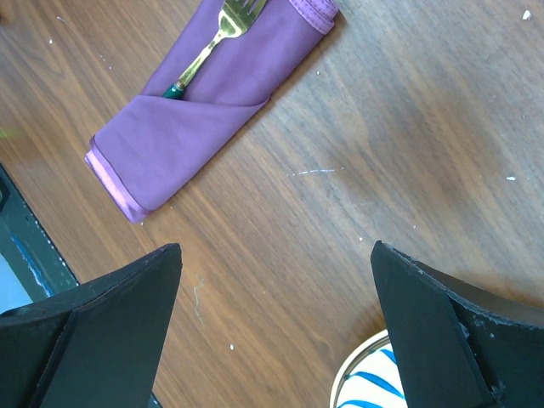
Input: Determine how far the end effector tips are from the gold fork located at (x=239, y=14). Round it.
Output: 0.16 m
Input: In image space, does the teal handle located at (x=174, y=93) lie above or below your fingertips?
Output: Above
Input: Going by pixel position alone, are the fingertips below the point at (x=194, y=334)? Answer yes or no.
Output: No
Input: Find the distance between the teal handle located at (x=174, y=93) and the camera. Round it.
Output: 0.26 m
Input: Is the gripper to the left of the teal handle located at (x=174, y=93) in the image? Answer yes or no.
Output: No
